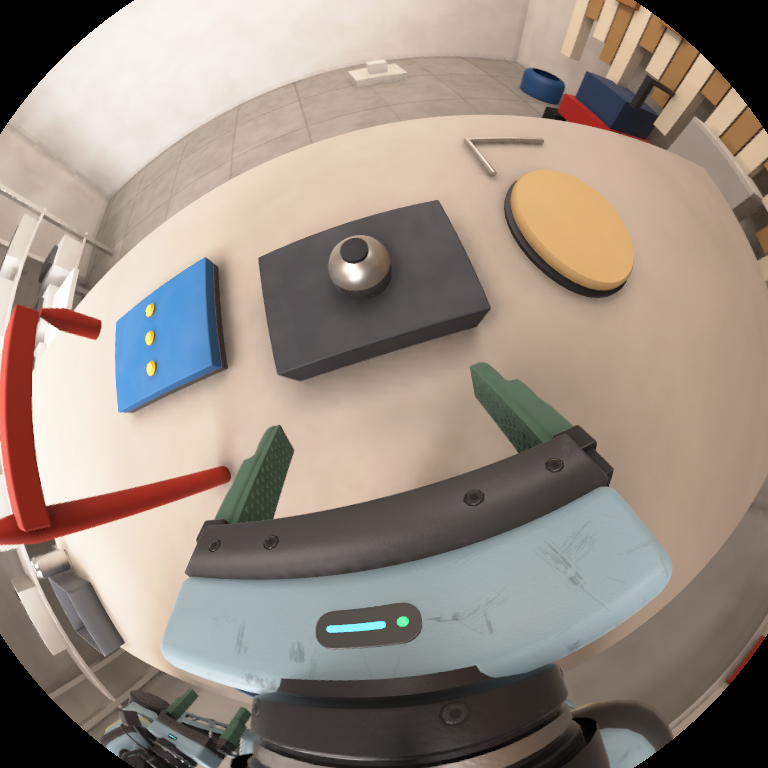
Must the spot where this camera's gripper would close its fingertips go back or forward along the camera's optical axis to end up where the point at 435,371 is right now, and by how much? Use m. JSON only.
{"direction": "forward", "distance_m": 0.098}

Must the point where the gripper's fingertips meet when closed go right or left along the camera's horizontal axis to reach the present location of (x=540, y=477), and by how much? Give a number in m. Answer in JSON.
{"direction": "right", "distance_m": 0.039}

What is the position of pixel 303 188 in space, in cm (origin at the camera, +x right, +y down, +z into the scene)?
(-10.5, -25.5, 28.7)

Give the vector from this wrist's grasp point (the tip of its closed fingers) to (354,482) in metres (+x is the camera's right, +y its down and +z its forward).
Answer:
(-0.024, 0.077, 0.095)

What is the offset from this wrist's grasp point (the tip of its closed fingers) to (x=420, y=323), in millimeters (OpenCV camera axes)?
(32, -61, 53)

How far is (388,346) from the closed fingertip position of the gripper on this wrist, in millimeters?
91

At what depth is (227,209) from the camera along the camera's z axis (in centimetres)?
29.7

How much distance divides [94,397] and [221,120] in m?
2.754

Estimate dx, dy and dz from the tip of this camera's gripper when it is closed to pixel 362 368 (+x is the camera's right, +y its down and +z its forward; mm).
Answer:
(-16, -30, 105)

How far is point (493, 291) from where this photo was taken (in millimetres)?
253

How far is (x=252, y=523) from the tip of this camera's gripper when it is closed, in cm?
9.6

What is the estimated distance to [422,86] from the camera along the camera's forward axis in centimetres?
116.7

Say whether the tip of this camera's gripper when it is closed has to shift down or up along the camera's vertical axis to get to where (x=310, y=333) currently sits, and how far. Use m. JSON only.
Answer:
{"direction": "up", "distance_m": 0.055}

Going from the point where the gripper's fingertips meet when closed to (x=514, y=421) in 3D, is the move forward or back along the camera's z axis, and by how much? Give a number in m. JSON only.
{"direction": "back", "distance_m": 0.053}

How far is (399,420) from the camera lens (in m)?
0.249

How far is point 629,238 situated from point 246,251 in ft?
1.606

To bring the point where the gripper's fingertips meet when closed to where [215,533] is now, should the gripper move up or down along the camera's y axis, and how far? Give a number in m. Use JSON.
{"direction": "down", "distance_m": 0.030}

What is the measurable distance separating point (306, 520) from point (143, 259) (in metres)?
0.524

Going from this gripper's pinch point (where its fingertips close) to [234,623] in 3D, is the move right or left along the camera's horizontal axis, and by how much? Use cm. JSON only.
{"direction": "left", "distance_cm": 2.7}

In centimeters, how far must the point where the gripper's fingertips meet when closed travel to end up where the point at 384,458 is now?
10.9
